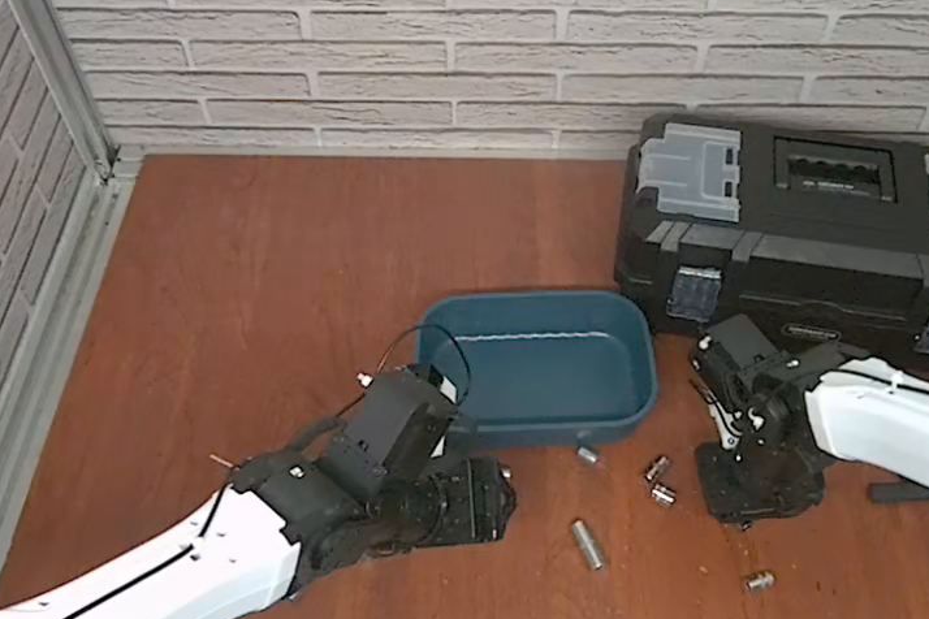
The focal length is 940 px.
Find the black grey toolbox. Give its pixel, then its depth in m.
(901, 252), 0.916 m
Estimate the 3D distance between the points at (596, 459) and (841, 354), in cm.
33.4
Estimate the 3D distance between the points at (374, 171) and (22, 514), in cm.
55.5
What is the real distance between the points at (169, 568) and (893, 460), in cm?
44.9
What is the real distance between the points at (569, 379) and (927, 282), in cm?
37.3
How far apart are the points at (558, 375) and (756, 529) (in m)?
0.262
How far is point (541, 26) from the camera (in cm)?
112.1
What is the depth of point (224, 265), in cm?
111.9
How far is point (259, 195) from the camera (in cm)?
119.1
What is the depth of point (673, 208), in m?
0.941
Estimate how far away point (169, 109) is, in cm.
121.7
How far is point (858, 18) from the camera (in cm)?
111.4
